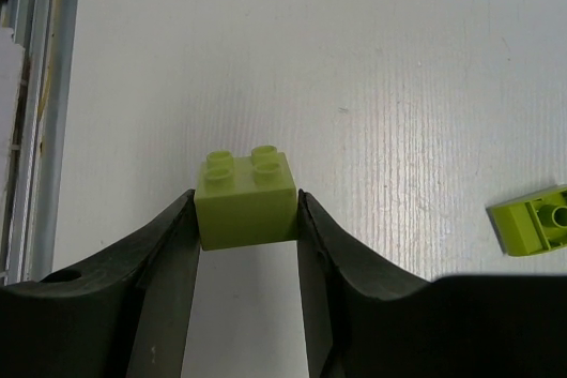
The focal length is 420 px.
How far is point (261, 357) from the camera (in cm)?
27.3
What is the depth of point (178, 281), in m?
0.10
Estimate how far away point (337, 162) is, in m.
0.28
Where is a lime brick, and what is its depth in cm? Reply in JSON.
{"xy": [247, 196], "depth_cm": 12.7}
